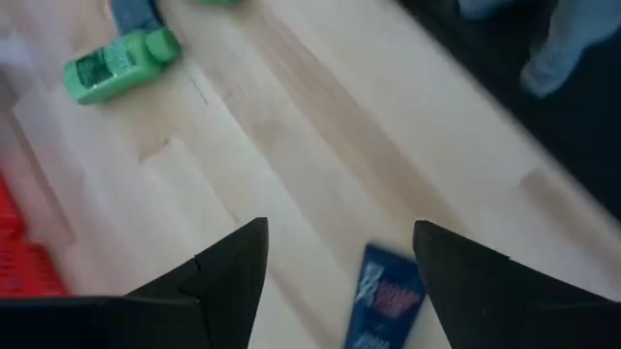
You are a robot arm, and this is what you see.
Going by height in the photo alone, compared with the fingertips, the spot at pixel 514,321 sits lower.
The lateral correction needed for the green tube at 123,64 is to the left.
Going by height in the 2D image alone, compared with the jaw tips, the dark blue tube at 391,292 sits lower.
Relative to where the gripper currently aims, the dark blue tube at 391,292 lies 37 mm to the right and 76 mm down.
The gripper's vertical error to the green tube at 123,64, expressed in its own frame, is 56 mm up.
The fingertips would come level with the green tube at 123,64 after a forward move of 160 mm.
